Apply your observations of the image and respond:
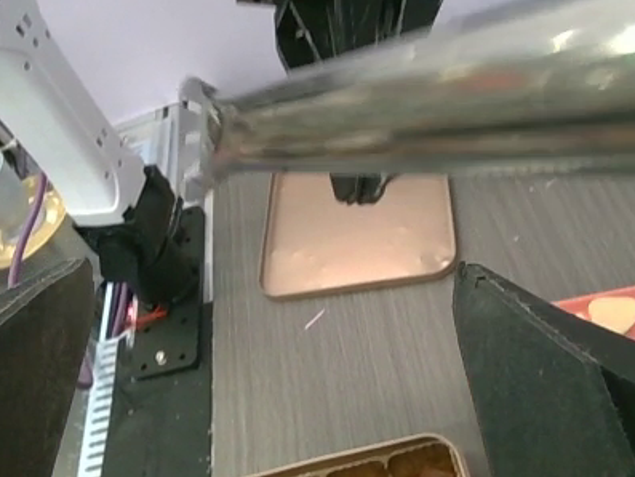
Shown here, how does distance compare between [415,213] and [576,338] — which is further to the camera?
[415,213]

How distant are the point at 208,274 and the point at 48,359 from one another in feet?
1.714

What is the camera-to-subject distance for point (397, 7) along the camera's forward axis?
213 millimetres

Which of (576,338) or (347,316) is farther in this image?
(347,316)

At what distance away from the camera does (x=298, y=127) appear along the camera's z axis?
0.442 ft

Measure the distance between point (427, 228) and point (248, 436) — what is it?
0.240 meters

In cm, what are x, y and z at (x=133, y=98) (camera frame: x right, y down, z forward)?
(-25.1, -19.1, 83.2)

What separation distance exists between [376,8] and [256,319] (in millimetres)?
414

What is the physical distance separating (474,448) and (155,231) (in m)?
0.308

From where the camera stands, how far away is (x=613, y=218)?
0.528 metres

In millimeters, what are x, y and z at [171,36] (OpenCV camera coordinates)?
(-183, -255, 764)

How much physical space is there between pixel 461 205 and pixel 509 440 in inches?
19.11

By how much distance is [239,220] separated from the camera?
67.2cm

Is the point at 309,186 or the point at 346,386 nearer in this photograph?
the point at 346,386

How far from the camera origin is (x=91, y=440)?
1.849 feet

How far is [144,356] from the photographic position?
1.946ft

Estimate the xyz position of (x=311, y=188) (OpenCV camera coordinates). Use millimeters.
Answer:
(-7, -54, 665)

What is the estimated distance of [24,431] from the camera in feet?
0.360

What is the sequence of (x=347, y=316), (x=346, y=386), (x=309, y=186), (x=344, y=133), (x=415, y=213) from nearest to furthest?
(x=344, y=133) → (x=346, y=386) → (x=347, y=316) → (x=415, y=213) → (x=309, y=186)

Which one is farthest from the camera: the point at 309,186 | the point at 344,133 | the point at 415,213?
the point at 309,186

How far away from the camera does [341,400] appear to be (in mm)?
511

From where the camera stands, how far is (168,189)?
22.47 inches

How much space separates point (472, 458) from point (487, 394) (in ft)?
1.165
